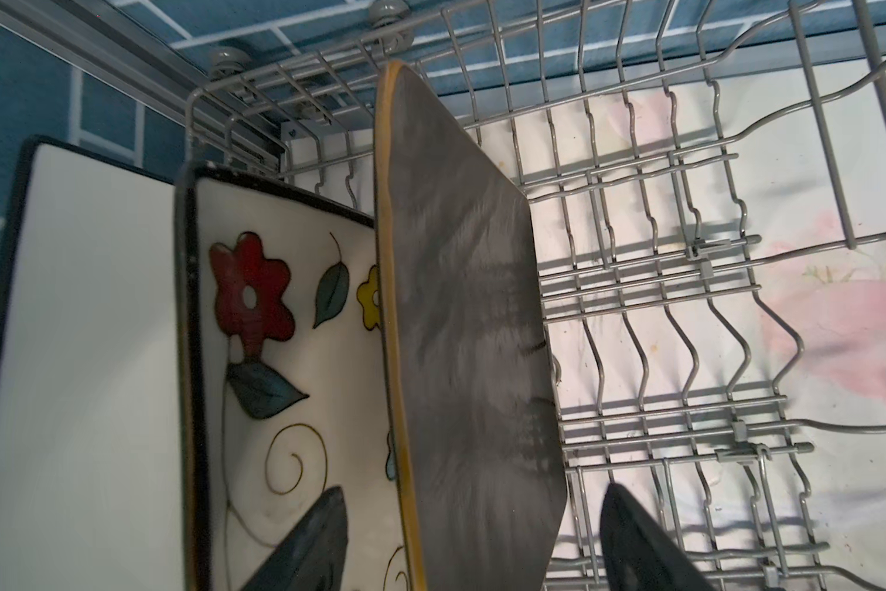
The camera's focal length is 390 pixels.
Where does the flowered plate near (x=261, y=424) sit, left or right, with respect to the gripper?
The lateral correction needed for the flowered plate near (x=261, y=424) is to the left.

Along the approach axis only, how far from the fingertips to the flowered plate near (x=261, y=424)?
The flowered plate near (x=261, y=424) lies ahead of the gripper tips, along the gripper axis, by 1.4 in.

